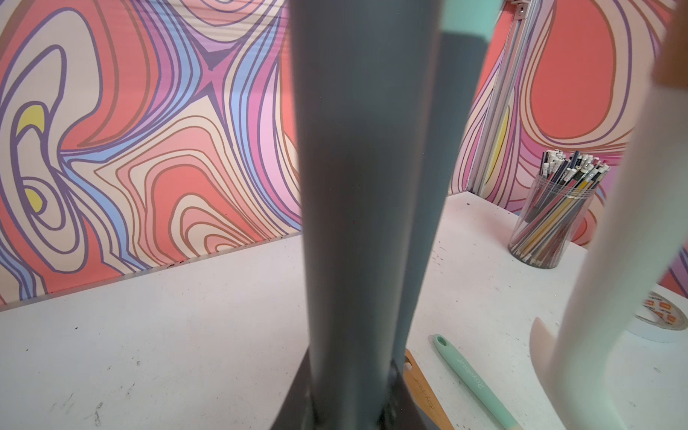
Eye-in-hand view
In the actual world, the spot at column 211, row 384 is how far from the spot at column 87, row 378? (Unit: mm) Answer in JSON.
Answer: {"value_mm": 137}
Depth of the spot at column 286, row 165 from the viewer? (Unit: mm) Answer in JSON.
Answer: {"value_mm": 509}
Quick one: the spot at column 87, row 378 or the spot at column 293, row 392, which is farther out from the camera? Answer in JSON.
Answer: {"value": "spot at column 87, row 378"}
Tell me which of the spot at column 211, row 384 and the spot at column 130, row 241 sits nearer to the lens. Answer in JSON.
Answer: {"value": "spot at column 211, row 384"}
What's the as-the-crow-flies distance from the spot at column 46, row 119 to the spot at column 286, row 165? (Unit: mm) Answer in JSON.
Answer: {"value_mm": 328}
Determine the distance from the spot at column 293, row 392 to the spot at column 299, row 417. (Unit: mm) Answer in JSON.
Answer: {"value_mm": 8}
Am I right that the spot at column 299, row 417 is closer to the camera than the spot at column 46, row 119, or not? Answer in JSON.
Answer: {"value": true}
